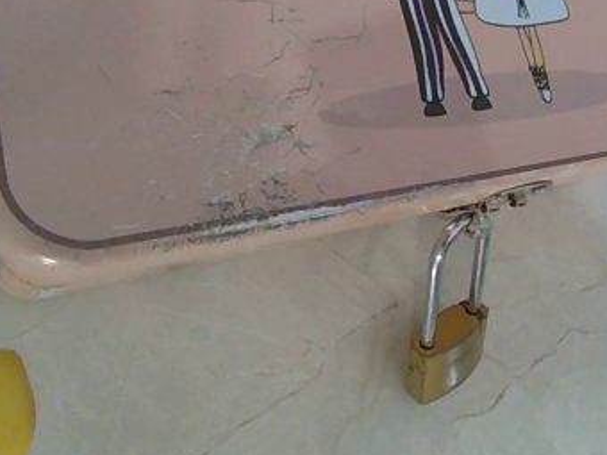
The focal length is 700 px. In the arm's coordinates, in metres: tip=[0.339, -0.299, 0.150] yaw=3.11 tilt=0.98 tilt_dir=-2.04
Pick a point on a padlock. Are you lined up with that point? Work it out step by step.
Padlock: pixel (447, 345)
Spot straight below the gripper: (136, 403)
Error right in the picture ~ 0.088 m
Error up in the picture ~ 0.018 m
Picture right, in the arm's axes = (cos(yaw), sin(yaw)) = (cos(3.11), sin(3.11)) = (-1.000, 0.032)
Picture up, in the arm's axes = (-sin(yaw), cos(yaw)) = (-0.032, -1.000)
Move = error right * picture right + error up * picture up = 0.088 * (-1.000, 0.032) + 0.018 * (-0.032, -1.000) = (-0.089, -0.015) m
New position = tip + move = (0.339, -0.299) + (-0.089, -0.015) = (0.250, -0.314) m
Length of the move = sqrt((-0.089)**2 + (-0.015)**2) = 0.090 m
Lined up (within 0.02 m)? 0.090 >= 0.02, so no
